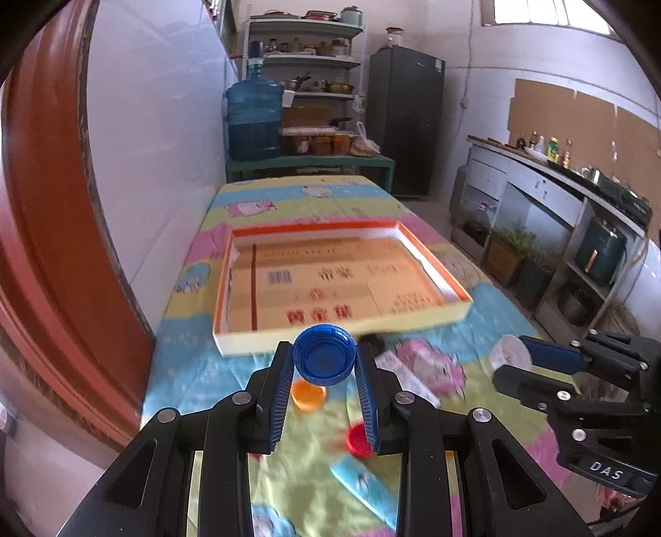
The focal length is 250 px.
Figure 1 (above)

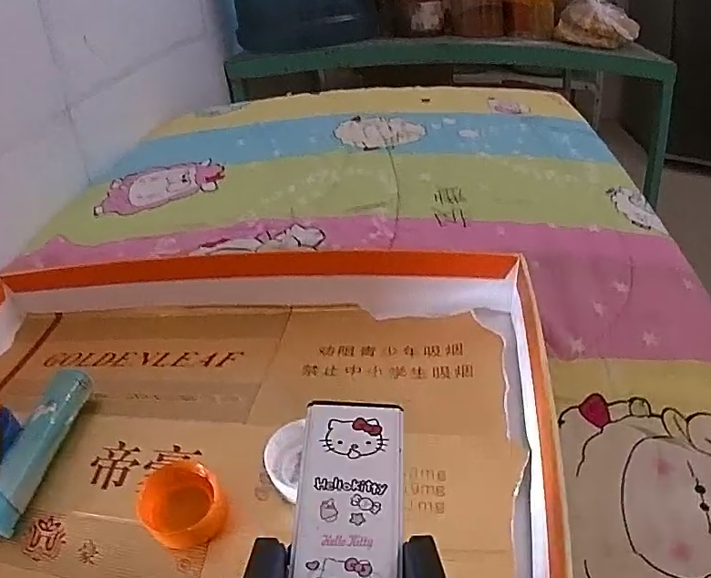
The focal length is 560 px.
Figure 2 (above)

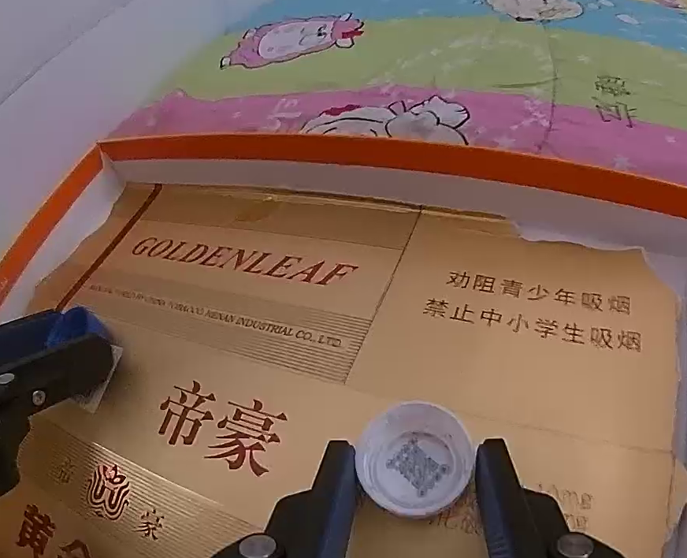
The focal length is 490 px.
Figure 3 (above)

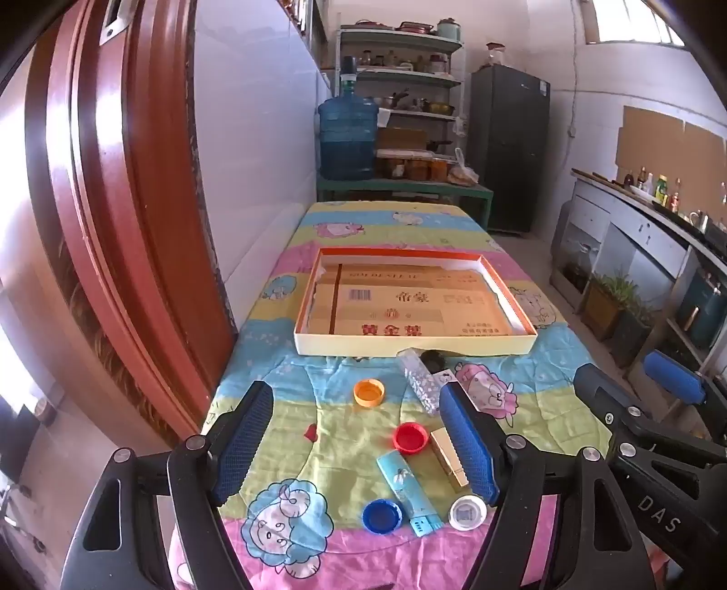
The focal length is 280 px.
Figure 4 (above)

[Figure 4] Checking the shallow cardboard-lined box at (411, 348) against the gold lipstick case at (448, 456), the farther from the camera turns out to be the shallow cardboard-lined box.
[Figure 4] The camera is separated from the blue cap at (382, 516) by 0.178 meters.
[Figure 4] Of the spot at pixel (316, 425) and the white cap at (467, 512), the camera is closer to the white cap at (467, 512).
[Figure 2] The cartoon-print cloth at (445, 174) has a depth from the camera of 0.428 meters.
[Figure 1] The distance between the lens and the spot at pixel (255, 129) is 0.971 meters.
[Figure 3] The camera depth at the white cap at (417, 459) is 0.118 meters.
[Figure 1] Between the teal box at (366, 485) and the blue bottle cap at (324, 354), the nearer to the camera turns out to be the blue bottle cap.
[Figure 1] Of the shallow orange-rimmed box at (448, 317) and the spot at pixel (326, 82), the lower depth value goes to the shallow orange-rimmed box at (448, 317).
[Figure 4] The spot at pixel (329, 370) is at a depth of 0.309 meters.
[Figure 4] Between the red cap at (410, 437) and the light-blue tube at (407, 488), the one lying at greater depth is the red cap.
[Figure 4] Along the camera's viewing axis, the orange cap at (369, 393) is 0.279 meters out.
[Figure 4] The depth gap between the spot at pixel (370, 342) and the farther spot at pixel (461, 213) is 0.521 meters.
